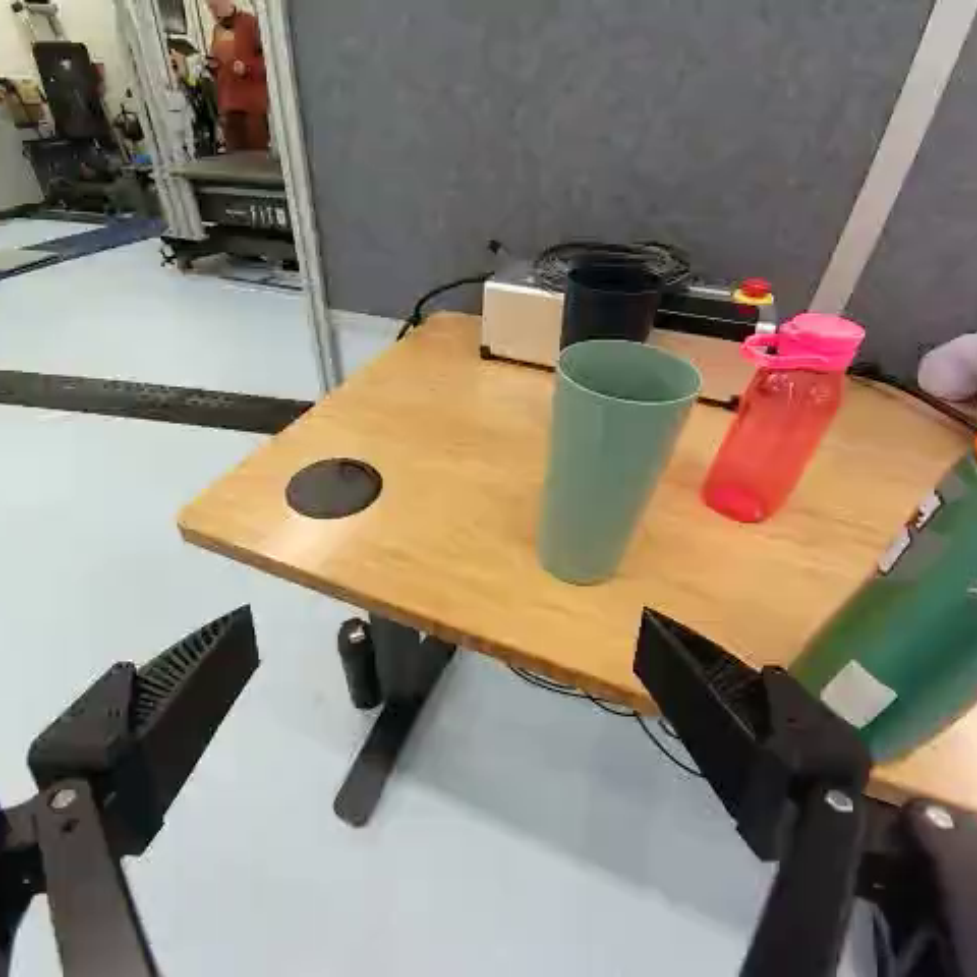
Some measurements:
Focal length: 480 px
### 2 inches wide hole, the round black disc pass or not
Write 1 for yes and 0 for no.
0

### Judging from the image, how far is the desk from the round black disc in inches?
~5.0 inches

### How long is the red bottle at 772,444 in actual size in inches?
~6.9 inches

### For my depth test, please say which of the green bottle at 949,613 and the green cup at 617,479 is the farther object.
the green cup

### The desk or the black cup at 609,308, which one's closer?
the black cup

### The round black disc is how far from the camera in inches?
~18.6 inches

